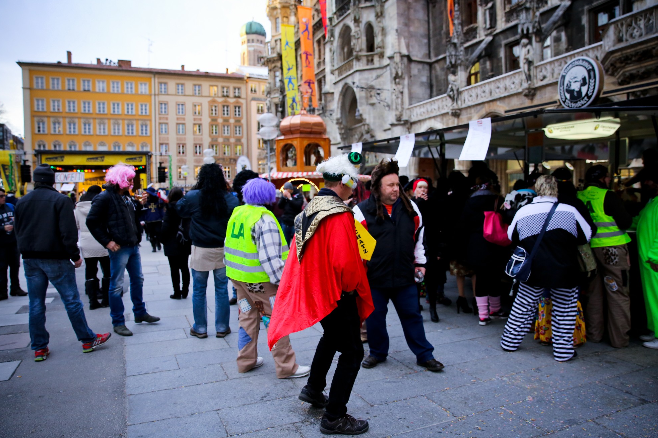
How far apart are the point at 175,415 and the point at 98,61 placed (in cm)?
7258

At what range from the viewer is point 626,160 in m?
8.25

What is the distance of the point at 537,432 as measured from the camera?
3182 mm

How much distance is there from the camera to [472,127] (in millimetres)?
5975

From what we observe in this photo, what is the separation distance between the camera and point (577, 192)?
5421 millimetres

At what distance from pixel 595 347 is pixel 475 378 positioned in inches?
73.4

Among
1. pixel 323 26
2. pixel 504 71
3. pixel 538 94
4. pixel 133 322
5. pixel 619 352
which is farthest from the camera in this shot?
pixel 323 26

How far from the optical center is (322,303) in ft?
10.1

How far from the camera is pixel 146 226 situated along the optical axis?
14977mm

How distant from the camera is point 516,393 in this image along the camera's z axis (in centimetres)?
383

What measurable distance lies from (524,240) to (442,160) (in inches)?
144

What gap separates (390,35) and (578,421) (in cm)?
2541

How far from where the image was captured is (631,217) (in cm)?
509

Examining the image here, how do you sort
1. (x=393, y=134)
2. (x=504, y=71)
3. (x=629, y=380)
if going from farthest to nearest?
(x=393, y=134)
(x=504, y=71)
(x=629, y=380)

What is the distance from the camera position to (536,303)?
16.1 ft

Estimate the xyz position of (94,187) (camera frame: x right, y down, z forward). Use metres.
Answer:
(-3.95, -0.53, 7.29)

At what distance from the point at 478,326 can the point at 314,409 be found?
3186 millimetres

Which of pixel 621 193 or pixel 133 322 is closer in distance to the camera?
pixel 133 322

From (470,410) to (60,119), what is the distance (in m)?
70.2

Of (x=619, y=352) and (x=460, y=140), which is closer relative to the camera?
(x=619, y=352)

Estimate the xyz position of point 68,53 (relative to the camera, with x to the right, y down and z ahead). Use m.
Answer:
(-36.75, -23.42, 60.94)

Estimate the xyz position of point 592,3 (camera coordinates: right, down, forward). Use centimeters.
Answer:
(1008, -827, 1667)

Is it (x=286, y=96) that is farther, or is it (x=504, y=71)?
(x=286, y=96)
